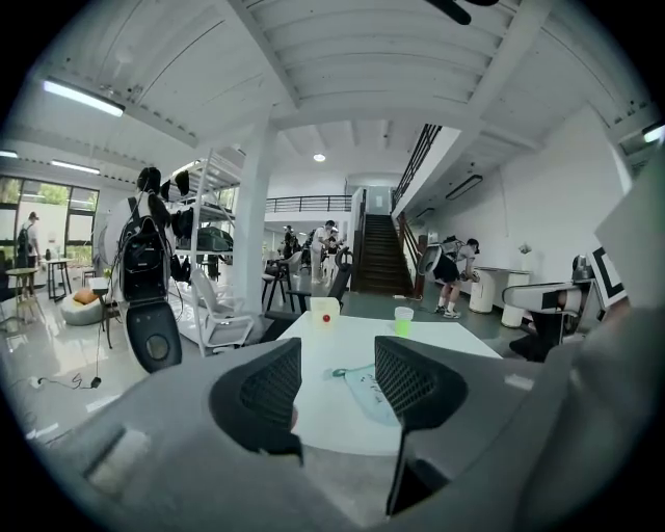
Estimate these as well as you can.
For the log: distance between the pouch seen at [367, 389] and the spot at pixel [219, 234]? 5.5 feet
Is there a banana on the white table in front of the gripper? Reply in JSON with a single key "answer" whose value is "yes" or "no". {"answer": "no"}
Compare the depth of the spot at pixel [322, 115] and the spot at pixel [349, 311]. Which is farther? The spot at pixel [349, 311]
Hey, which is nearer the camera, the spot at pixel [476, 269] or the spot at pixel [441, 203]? The spot at pixel [476, 269]
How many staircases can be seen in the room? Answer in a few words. One staircase
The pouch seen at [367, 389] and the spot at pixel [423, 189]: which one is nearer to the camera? The pouch seen at [367, 389]
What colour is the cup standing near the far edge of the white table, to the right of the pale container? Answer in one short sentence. The cup is bright green.
